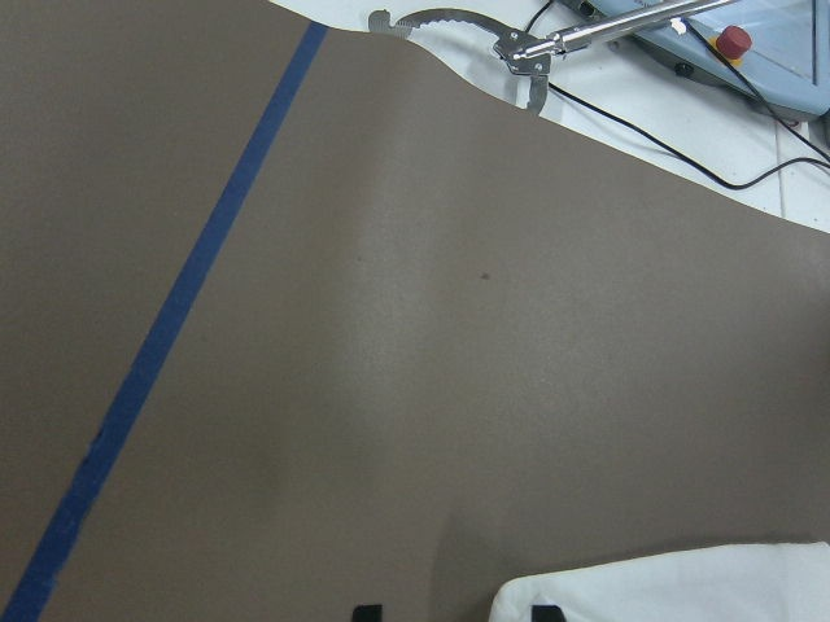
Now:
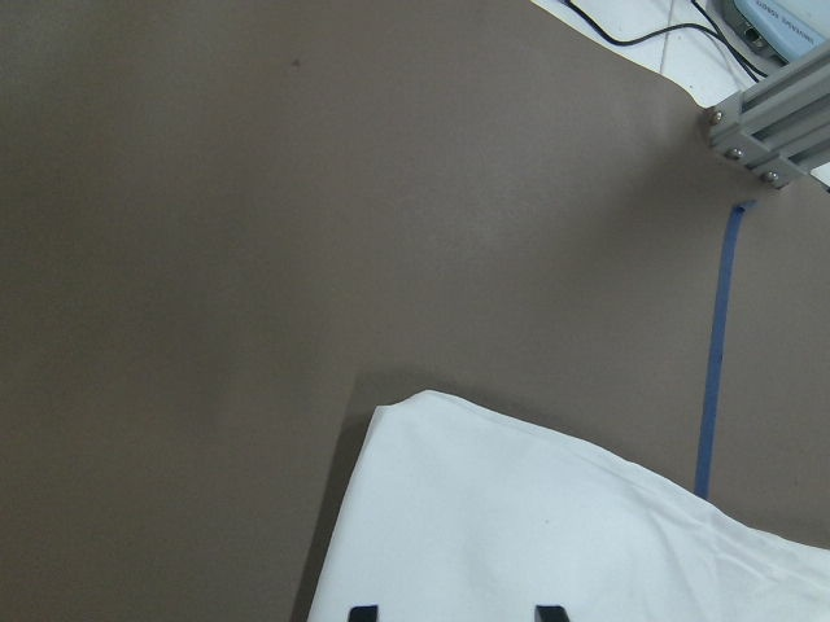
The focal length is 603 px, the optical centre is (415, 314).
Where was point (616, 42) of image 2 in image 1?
[733, 186]
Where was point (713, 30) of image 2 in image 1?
[824, 160]
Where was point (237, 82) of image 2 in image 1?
[433, 303]
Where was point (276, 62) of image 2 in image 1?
[465, 277]
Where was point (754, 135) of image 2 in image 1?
out of view
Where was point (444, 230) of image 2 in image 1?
[653, 431]
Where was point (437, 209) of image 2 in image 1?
[642, 408]
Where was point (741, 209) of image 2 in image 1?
out of view
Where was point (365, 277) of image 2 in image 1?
[586, 498]
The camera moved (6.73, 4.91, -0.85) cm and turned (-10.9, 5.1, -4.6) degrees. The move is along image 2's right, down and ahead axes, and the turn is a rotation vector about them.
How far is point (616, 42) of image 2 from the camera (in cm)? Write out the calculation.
In image 1: (733, 186)
Lens distortion: small
With the camera's turn undone = (733, 186) rotated by (10.9, -5.1, 4.6) degrees = (696, 93)
Disparity in x = 696 - 616 = 80 px
Pixels from centre = 696 - 415 = 281 px
Depth = (focal length * move right - pixels from centre * move ahead) / disparity = (603 * 6.73 - 281 * (-0.85)) / 80 = (4058.19 - (-238.85)) / 80 = 4297.04 / 80 = 53.7 cm
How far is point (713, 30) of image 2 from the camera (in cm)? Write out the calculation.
In image 1: (824, 160)
Lens distortion: small
With the camera's turn undone = (824, 160) rotated by (10.9, -5.1, 4.6) degrees = (788, 75)
Disparity in x = 788 - 713 = 75 px
Pixels from centre = 788 - 415 = 373 px
Depth = (focal length * move right - pixels from centre * move ahead) / disparity = (603 * 6.73 - 373 * (-0.85)) / 75 = (4058.19 - (-317.05)) / 75 = 4375.24 / 75 = 58.3 cm
